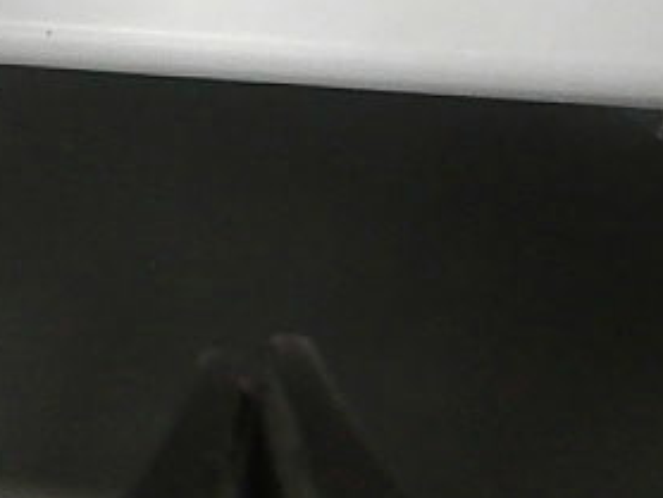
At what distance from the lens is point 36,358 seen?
113.5 centimetres

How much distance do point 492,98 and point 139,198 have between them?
0.799 m

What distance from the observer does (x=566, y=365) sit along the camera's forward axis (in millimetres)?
1142

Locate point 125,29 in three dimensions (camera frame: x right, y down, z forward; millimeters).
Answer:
(-75, -79, 416)

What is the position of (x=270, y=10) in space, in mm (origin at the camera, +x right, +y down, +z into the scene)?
(-22, -87, 421)

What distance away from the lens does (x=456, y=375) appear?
1137mm

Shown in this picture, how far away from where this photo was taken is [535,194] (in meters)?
1.197

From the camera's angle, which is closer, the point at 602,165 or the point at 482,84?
the point at 482,84

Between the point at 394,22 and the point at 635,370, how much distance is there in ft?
2.588

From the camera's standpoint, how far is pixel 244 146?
1.205 metres

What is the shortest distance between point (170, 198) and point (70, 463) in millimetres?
273

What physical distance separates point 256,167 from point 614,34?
796mm

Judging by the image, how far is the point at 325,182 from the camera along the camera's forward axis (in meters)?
1.196

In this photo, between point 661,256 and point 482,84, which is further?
point 661,256

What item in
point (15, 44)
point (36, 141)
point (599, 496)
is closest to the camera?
point (15, 44)

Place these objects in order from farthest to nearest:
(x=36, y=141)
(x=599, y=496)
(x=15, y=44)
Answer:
(x=36, y=141)
(x=599, y=496)
(x=15, y=44)

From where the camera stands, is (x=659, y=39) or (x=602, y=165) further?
(x=602, y=165)

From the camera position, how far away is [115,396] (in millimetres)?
1126

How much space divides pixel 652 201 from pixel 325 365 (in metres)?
0.365

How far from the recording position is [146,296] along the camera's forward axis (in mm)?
1157

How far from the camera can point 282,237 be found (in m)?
1.178

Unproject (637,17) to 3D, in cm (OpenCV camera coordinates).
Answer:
(10.9, -8.3, 42.5)

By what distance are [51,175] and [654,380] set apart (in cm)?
61.8
